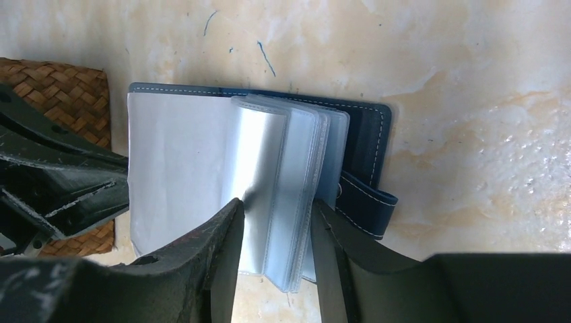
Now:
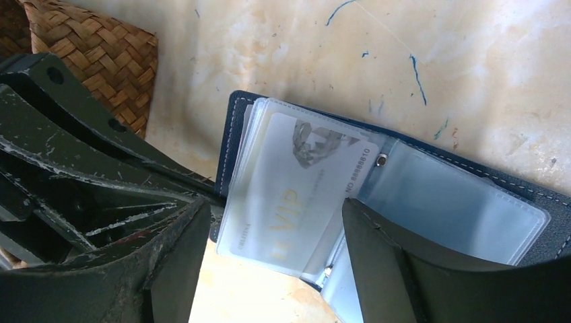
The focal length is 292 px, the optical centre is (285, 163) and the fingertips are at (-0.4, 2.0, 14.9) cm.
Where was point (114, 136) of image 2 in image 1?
[56, 136]
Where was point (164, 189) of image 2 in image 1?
[98, 168]
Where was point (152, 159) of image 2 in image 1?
[89, 150]
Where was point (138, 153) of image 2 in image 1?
[77, 147]
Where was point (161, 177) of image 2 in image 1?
[97, 161]
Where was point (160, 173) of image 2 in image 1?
[96, 158]
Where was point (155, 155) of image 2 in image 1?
[92, 148]
